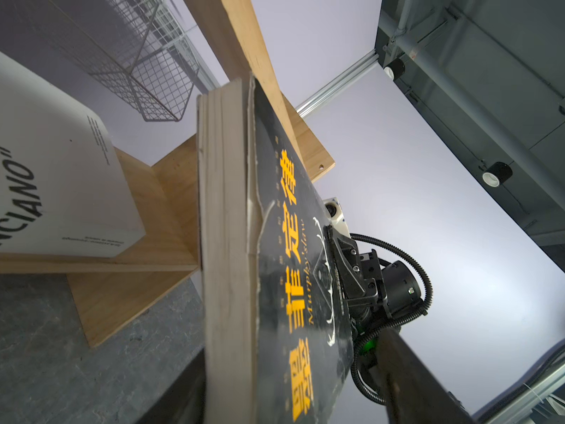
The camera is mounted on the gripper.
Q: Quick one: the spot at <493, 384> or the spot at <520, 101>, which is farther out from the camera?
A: The spot at <520, 101>
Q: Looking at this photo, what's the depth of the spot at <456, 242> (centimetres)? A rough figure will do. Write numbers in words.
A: Seventy-one centimetres
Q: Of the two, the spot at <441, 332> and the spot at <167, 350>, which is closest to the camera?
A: The spot at <167, 350>
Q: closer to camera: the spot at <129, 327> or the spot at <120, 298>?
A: The spot at <120, 298>
